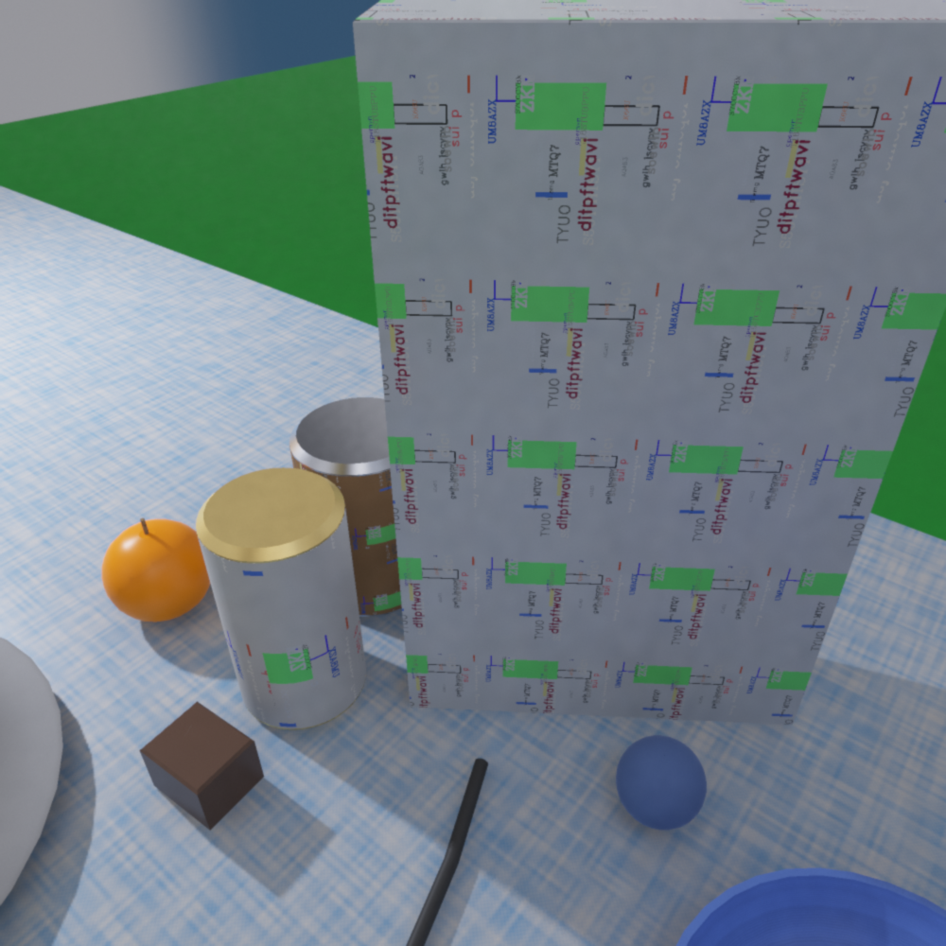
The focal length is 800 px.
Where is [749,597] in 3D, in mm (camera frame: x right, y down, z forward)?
(123, 55, 358)

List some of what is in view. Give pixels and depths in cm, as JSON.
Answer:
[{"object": "ball", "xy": [661, 782], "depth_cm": 34.3}]

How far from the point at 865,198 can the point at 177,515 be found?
1.493 feet

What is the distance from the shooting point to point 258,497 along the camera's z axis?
36.5cm

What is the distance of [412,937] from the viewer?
321mm

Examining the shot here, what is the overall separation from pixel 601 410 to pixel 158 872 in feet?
0.903

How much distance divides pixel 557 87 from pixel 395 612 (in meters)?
0.314

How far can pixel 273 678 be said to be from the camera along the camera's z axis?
1.249ft

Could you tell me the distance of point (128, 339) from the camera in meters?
0.765

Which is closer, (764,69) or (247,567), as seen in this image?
(764,69)

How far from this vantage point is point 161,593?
17.28 inches

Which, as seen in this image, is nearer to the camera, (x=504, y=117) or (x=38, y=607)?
(x=504, y=117)

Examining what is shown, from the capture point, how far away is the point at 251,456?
1.986ft

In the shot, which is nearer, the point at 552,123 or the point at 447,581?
the point at 552,123

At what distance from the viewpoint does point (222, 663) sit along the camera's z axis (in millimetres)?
444

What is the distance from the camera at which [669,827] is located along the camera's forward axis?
348 mm

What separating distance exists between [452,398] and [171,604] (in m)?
0.234

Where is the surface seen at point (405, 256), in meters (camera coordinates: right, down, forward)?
(-0.023, -0.074, 0.274)
